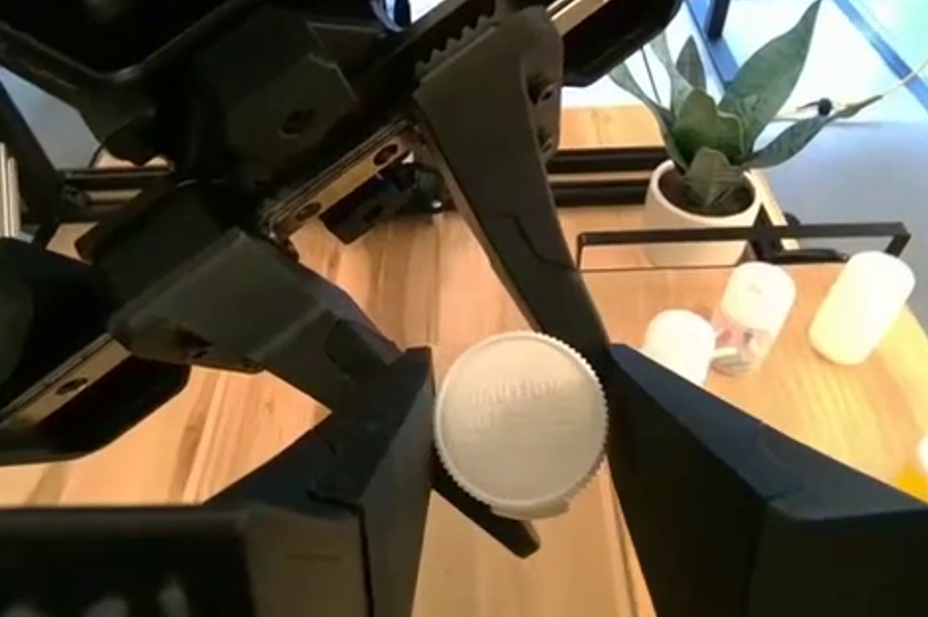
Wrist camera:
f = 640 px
For my lab report, what is the width of the white cap at <521, 406>? No need to be exact. Spell it out.
=> one inch
distance from camera to the white cap at <521, 406>? No need to be exact. Spell it out.
=> four inches
